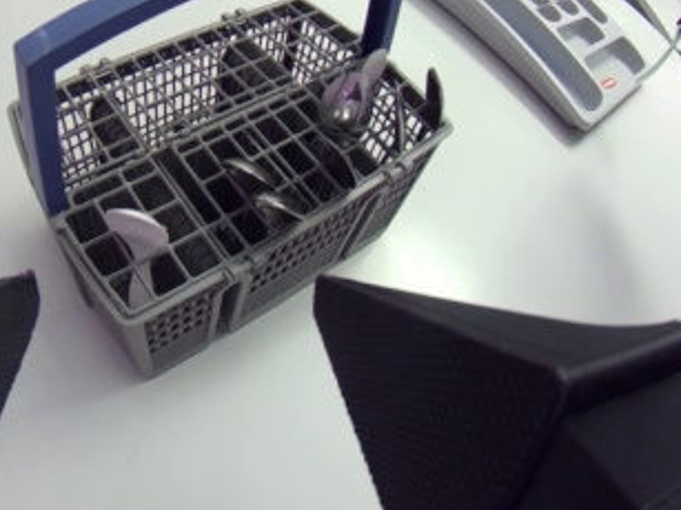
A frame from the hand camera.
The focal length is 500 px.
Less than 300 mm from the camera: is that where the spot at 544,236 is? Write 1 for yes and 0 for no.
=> 0
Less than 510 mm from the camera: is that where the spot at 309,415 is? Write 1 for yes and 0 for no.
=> 1
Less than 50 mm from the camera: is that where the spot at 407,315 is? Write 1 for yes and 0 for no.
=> 0
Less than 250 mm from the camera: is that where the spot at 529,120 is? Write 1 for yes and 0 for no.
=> 0
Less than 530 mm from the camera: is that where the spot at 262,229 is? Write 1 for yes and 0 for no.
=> 1
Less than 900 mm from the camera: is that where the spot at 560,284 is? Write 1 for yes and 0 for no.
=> 1
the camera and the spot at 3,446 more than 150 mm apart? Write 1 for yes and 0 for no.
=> 1
